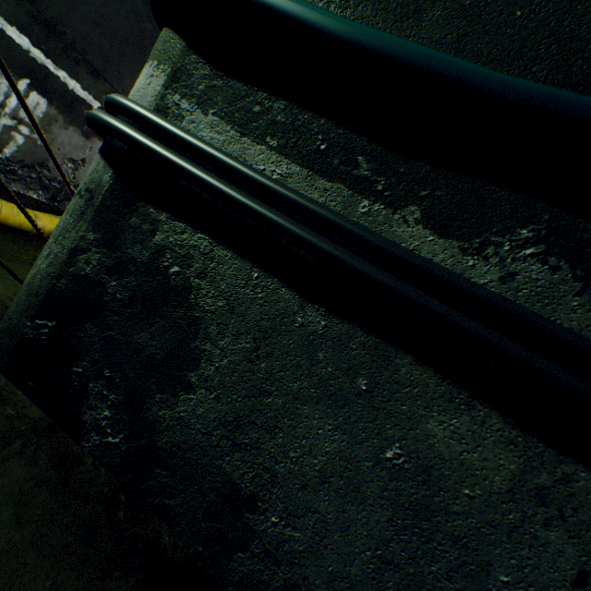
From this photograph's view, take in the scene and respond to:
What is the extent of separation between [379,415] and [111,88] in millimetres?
7240

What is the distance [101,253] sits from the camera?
3.71 feet

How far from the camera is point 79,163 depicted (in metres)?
5.86

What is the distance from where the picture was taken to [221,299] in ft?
3.37

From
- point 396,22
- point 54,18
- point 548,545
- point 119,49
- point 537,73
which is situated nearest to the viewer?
point 548,545

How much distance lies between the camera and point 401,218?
91cm

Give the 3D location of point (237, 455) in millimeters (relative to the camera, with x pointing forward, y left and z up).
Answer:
(965, 189, -523)

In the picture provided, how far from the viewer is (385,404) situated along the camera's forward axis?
0.86m

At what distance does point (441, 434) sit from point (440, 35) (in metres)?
1.19

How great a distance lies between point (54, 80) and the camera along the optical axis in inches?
188

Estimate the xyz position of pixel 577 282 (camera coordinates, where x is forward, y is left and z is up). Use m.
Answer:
(0.76, -0.73, 0.03)

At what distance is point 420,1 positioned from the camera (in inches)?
36.4

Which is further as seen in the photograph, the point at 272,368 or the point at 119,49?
the point at 119,49

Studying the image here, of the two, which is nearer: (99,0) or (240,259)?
(240,259)

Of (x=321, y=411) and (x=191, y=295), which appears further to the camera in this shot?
(x=191, y=295)

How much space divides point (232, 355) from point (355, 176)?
72 centimetres

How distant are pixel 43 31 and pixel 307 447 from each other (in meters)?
6.61

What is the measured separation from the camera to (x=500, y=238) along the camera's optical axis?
2.70ft

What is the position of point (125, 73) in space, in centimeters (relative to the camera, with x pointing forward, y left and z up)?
(544, 314, 409)

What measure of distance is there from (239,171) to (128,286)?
0.59 meters

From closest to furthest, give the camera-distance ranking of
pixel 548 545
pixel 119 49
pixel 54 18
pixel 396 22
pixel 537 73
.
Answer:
pixel 548 545 → pixel 537 73 → pixel 396 22 → pixel 54 18 → pixel 119 49

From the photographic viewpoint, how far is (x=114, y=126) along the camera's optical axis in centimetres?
104

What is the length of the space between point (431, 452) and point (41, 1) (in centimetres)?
674
